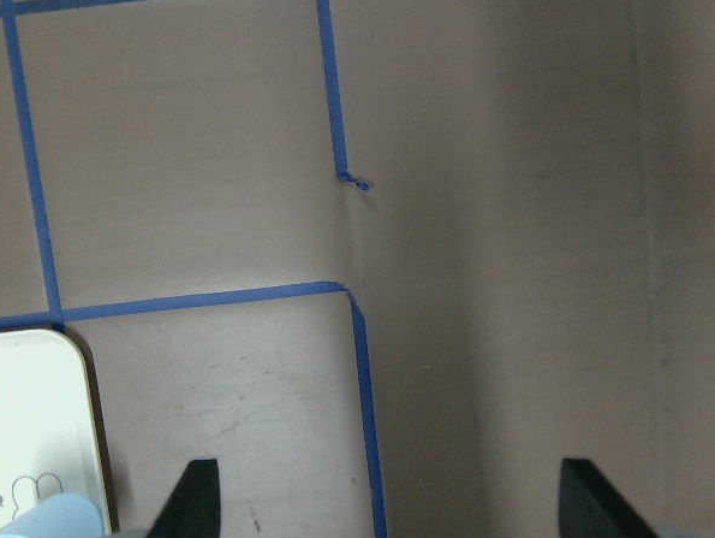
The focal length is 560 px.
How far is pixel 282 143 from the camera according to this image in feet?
1.418

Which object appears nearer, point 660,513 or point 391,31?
point 391,31

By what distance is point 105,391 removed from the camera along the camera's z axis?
44.8 cm

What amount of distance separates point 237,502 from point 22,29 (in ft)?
1.339

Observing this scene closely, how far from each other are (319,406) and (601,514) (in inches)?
13.65

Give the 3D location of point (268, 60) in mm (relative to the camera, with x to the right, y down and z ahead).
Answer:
(-68, -160, 426)

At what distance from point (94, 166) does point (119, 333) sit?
13.3 centimetres

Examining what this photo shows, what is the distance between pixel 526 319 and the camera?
0.451 m

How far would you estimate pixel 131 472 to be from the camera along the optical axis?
1.492 feet

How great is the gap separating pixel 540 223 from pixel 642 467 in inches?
8.83

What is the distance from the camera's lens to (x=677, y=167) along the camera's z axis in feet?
1.454

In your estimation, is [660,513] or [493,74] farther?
[660,513]

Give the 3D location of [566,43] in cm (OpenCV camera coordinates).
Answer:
(16.2, -17.5, 43.1)

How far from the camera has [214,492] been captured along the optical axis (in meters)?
0.139

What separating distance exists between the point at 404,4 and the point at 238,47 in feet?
0.431

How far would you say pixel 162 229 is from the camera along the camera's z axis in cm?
43.6

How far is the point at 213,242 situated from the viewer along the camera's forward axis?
0.438 metres

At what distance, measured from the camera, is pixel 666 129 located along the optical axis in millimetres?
440

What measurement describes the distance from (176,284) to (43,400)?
142 millimetres

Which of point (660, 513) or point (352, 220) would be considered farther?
point (660, 513)

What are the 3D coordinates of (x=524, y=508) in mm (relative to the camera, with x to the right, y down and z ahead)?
(140, 201, 467)
